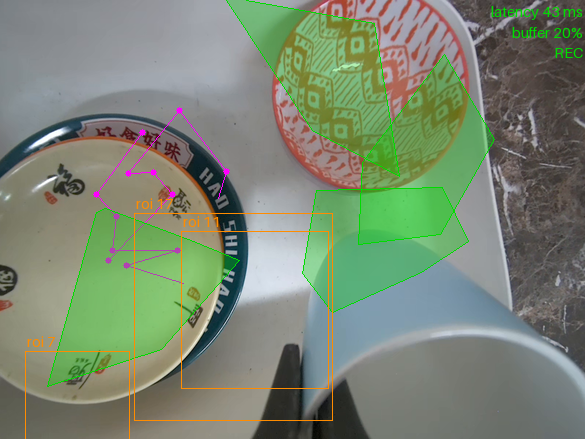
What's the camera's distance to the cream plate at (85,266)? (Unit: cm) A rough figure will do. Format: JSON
{"value_cm": 18}

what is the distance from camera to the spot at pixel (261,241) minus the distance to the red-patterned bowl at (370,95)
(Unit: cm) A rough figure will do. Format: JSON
{"value_cm": 3}

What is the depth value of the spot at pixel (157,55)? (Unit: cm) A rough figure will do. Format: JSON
{"value_cm": 22}

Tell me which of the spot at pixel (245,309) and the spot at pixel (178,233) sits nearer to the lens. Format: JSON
{"value": "spot at pixel (178,233)"}

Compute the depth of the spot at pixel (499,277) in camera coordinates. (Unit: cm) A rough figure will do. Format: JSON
{"value_cm": 16}

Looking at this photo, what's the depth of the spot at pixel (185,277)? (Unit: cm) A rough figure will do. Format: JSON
{"value_cm": 18}

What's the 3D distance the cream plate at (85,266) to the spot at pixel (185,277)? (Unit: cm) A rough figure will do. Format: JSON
{"value_cm": 7}

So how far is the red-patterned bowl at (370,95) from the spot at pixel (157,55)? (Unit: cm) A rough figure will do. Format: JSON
{"value_cm": 18}

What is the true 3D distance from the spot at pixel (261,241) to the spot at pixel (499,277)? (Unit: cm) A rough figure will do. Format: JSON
{"value_cm": 18}

